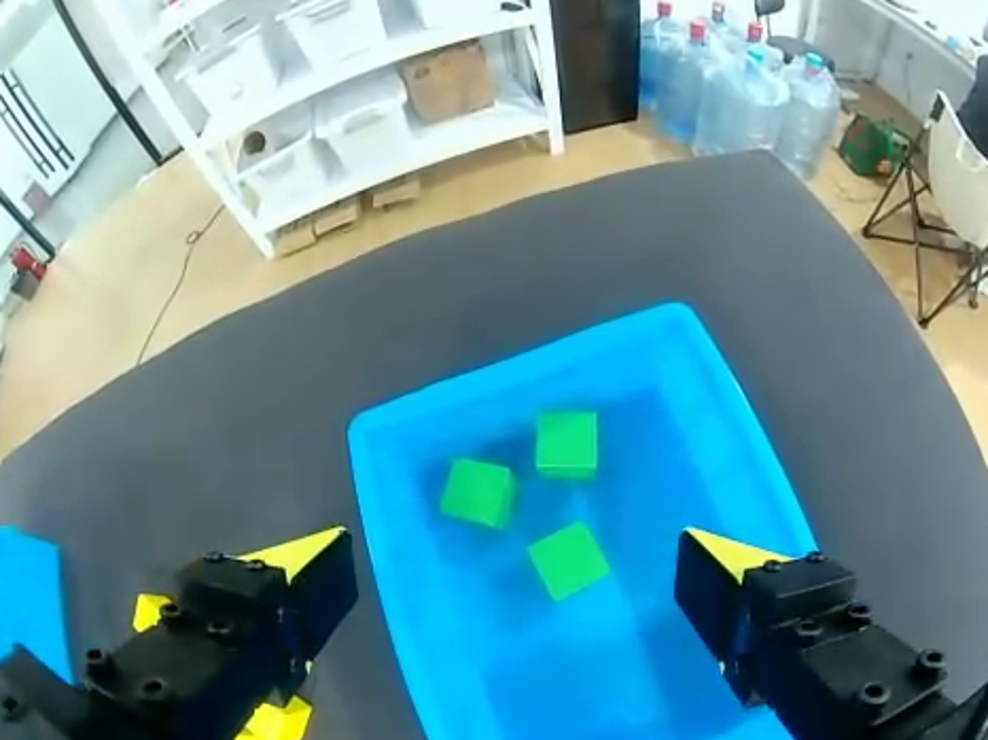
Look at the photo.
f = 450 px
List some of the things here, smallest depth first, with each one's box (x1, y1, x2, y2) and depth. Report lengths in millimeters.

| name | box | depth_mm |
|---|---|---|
| yellow block | [687, 528, 793, 583] | 97 |
| green cube | [528, 522, 611, 600] | 191 |
| green cube | [439, 458, 517, 530] | 213 |
| green cube | [536, 411, 598, 479] | 215 |
| white plastic bin | [176, 19, 280, 114] | 806 |
| large plastic water bottle | [776, 53, 840, 180] | 991 |
| white plastic bin | [316, 72, 411, 174] | 1128 |
| large plastic water bottle | [638, 2, 685, 110] | 1147 |
| cardboard box | [401, 40, 496, 125] | 1217 |
| large plastic water bottle | [655, 21, 717, 144] | 1221 |

